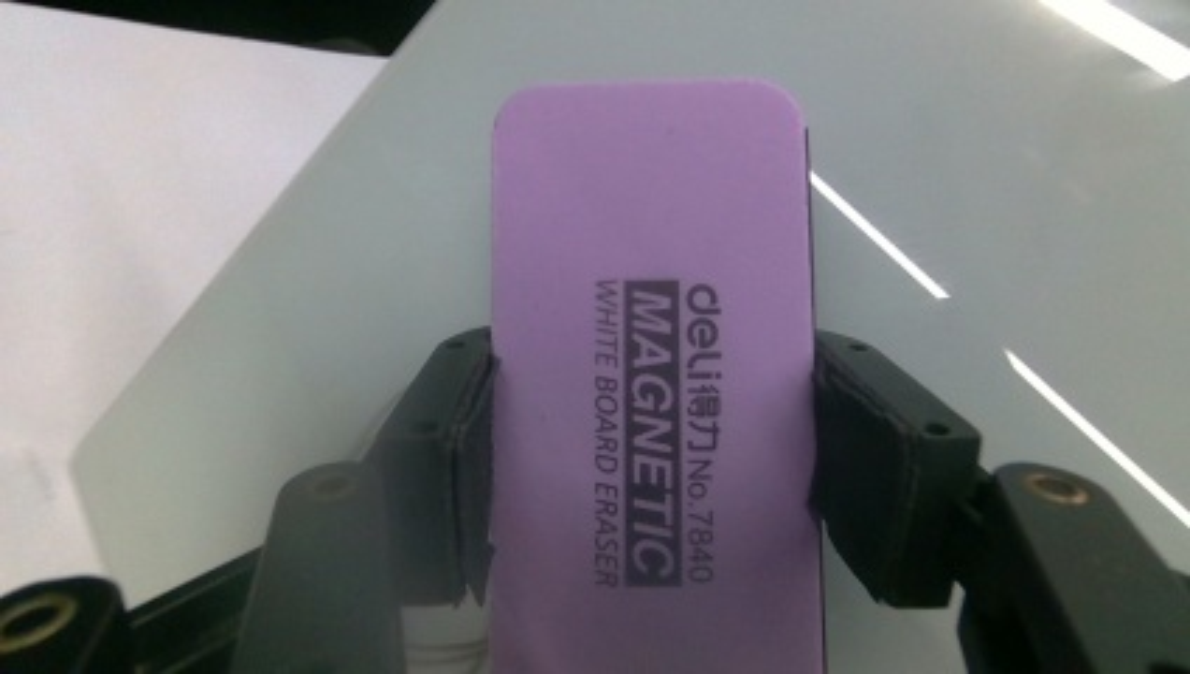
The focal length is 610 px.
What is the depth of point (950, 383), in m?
0.126
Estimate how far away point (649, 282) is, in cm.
8.2
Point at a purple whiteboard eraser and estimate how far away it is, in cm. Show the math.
Location: (655, 526)
Opposite edges: (498, 377), (809, 377)
Size in the image = 809 - 498 = 311 px
Real size ≈ 4.2 cm
Depth = focal length × real size / size in the image = 610 × 4.2 / 311 = 8.2 cm
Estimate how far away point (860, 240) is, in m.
0.133
